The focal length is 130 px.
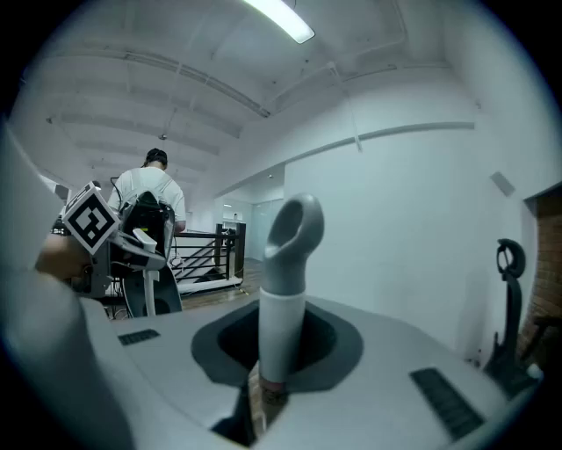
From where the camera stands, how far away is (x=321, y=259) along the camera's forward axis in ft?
4.461

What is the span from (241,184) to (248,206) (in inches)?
114.12

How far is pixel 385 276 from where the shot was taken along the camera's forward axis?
0.925m

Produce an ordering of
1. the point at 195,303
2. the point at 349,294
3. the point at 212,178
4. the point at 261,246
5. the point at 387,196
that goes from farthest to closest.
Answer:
the point at 261,246 → the point at 212,178 → the point at 195,303 → the point at 349,294 → the point at 387,196

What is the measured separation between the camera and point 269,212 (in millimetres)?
4995

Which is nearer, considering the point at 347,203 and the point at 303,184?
the point at 347,203

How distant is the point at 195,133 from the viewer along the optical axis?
112.16 inches

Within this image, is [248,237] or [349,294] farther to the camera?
[248,237]

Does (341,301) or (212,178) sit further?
(212,178)

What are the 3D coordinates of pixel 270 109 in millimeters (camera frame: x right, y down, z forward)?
(-207, -2204, 2001)

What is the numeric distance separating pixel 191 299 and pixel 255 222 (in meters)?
4.128

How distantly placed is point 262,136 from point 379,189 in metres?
2.235

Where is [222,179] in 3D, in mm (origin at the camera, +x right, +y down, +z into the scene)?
(-1629, -1293, 3345)

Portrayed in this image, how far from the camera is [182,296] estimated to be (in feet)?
5.511

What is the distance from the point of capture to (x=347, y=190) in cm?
122.4

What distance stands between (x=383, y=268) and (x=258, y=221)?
4.861m

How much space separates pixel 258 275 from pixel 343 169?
118.42 inches

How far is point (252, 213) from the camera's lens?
5737mm

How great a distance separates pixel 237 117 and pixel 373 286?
379.2cm

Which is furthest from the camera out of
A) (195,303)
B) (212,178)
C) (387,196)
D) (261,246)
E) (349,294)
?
(261,246)

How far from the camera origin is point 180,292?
168.5 centimetres

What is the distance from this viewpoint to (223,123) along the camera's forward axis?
2542 mm

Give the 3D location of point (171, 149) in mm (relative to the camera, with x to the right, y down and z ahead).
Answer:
(-3705, -2588, 3307)
